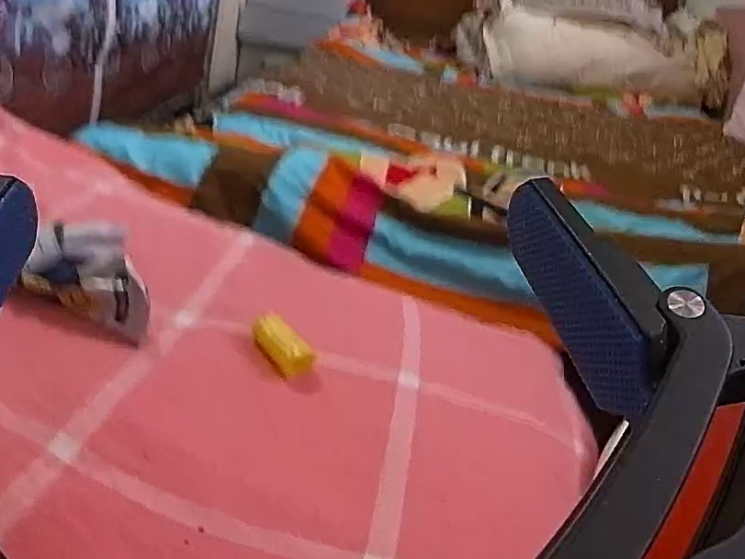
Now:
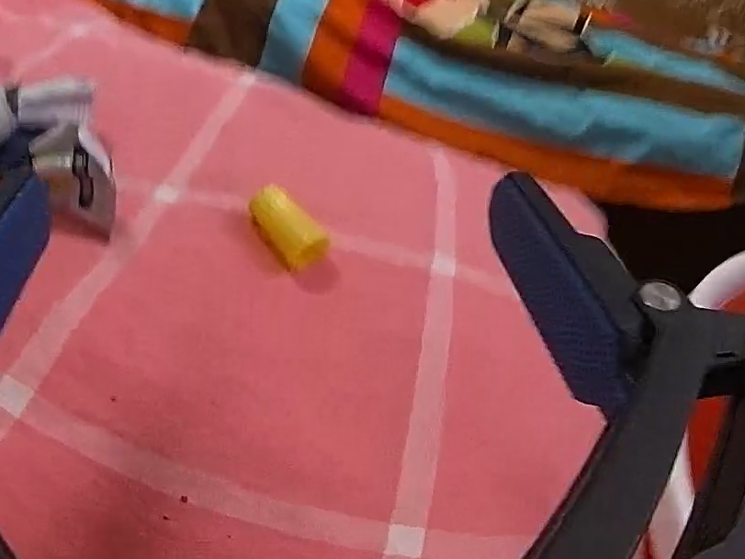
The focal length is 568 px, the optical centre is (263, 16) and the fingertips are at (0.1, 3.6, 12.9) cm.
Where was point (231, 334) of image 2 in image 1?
[237, 418]
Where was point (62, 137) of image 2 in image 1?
[105, 266]
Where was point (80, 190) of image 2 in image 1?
[116, 308]
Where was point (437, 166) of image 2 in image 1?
[406, 307]
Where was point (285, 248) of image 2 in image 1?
[280, 360]
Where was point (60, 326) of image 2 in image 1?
[102, 403]
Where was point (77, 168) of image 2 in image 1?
[117, 291]
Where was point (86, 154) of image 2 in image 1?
[128, 278]
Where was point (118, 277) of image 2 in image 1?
[148, 374]
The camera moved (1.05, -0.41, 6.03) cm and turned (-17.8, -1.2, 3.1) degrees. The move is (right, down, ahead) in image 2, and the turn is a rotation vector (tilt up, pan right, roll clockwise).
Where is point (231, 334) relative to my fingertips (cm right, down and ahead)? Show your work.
In image 1: (237, 418)
Lens distortion: too large to triangulate
Depth: about 14.8 cm
Right of the camera: about -0.9 cm
Down from the camera: about 9.3 cm
From the fingertips = (right, down, depth) - fingertips = (-0.9, 9.3, 14.8) - (0.1, 3.6, 12.9) = (-1.0, 5.7, 1.9) cm
Between the fingers? no
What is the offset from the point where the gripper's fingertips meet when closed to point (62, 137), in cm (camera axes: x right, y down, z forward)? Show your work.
In image 1: (105, 266)
Lens distortion: noticeable, but triangulation still works here
Without the rotation = (105, 266) rotated by (17.8, 1.2, -3.1) degrees = (138, 82)
Parallax in x = 138 - 62 = 76 px
Pixels from centre = 138 - 263 = -125 px
Depth = (focal length * move right - pixels from centre * move ahead) / parallax = (568 * 1.05 - (-125) * 6.03) / 76 = (596.4 - (-753.75)) / 76 = 1350.15 / 76 = 17.8 cm
Right of the camera: about -6.7 cm
Down from the camera: about 4.0 cm
From the fingertips = (right, down, depth) - fingertips = (-6.7, 4.0, 17.8) - (0.1, 3.6, 12.9) = (-6.8, 0.4, 4.9) cm
Between the fingers? no
